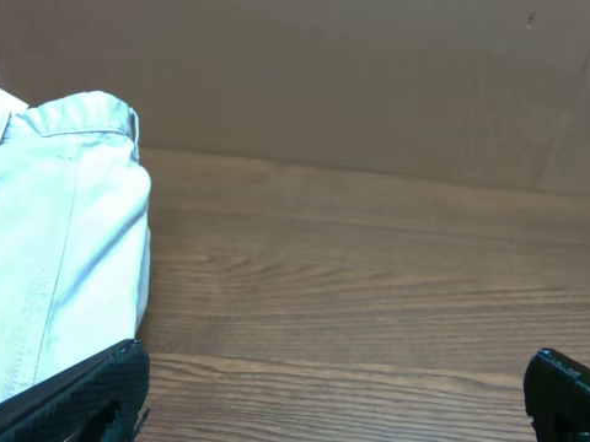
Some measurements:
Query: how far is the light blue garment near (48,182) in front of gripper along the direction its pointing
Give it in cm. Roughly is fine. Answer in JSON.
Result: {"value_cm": 16}
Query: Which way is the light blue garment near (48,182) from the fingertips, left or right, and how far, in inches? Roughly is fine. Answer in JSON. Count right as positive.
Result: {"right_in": -7}
